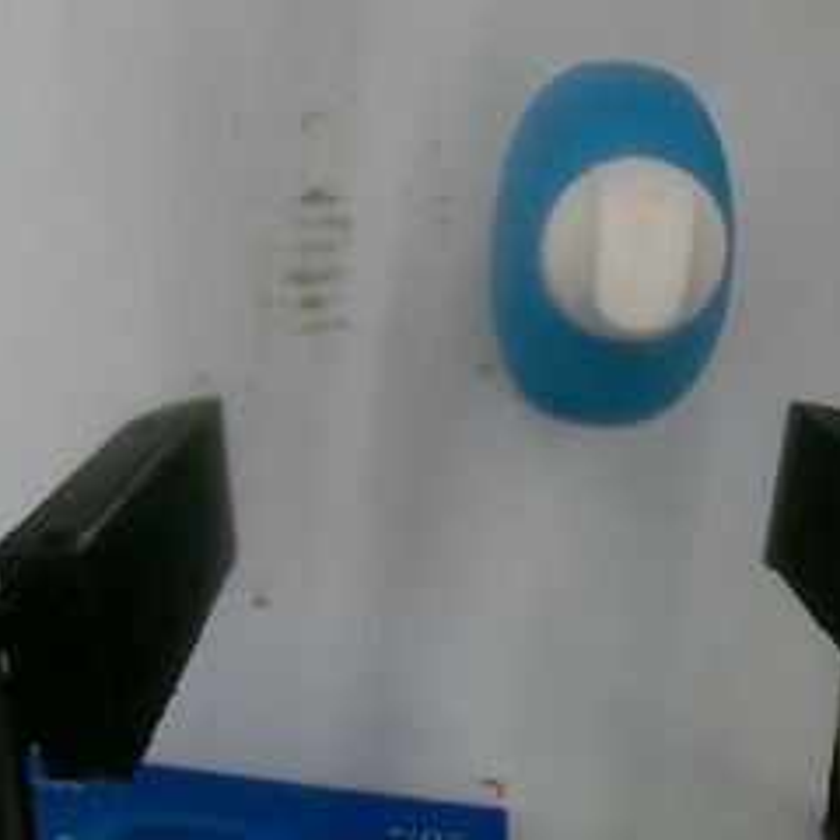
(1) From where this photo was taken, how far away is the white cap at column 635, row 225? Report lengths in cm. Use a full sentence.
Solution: Seen from the camera, the white cap at column 635, row 225 lies at a depth of 13 centimeters.
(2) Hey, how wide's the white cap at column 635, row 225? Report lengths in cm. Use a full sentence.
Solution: The breadth of the white cap at column 635, row 225 is about 3 centimeters.
